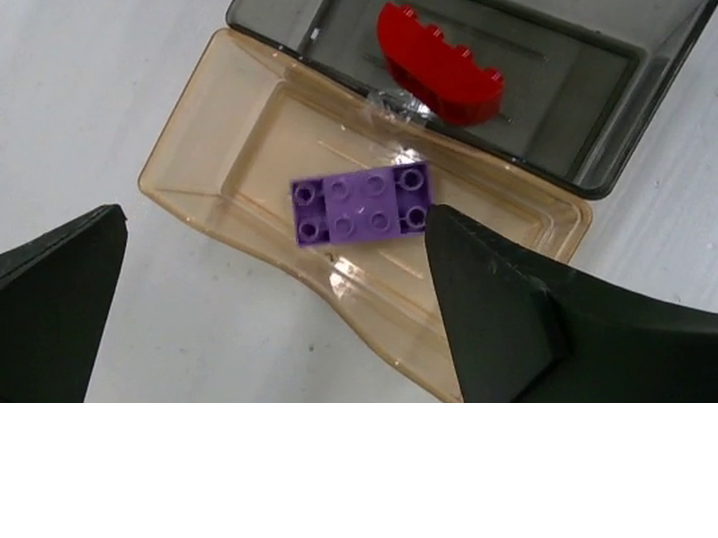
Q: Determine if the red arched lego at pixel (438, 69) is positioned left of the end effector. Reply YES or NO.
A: NO
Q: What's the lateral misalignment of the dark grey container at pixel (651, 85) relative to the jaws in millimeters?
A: right by 123
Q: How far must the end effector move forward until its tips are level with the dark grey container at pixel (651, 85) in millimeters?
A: 43
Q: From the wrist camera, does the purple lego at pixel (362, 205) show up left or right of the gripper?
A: right
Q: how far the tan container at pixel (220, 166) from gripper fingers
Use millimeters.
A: 134
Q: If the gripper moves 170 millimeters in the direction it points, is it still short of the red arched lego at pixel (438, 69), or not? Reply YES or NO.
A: NO
